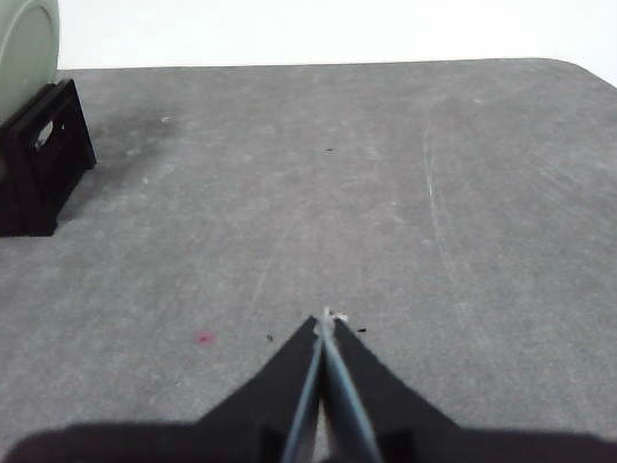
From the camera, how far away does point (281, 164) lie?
0.47 m

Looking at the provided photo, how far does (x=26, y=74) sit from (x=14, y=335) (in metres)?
0.19

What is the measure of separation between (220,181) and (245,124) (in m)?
0.13

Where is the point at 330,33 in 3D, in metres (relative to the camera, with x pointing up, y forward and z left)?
(0.278, 0.719, -0.030)

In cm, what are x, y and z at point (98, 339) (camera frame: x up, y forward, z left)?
(-6.0, 29.4, 11.7)

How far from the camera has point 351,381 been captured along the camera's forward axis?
0.09m

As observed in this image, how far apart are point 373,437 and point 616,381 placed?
242 millimetres

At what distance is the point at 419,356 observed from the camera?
27.8cm

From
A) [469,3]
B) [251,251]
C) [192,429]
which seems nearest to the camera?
[192,429]

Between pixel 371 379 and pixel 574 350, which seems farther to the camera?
pixel 574 350

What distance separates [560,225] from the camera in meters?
0.38

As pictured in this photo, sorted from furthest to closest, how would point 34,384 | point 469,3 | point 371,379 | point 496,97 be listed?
point 469,3 > point 496,97 > point 34,384 > point 371,379

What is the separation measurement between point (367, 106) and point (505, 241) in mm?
287

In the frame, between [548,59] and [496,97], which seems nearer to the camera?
[496,97]

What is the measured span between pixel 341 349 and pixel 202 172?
1.233 feet

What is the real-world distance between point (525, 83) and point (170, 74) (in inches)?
18.35

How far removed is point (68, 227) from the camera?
0.39 metres

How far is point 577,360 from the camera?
0.896ft

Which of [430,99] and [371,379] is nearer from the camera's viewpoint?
[371,379]

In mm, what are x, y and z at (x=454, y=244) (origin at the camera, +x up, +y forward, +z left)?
(-9, 363, -104)

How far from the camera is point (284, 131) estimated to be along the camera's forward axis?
21.16 inches

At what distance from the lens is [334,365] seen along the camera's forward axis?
0.10 metres

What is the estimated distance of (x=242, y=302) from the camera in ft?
1.04
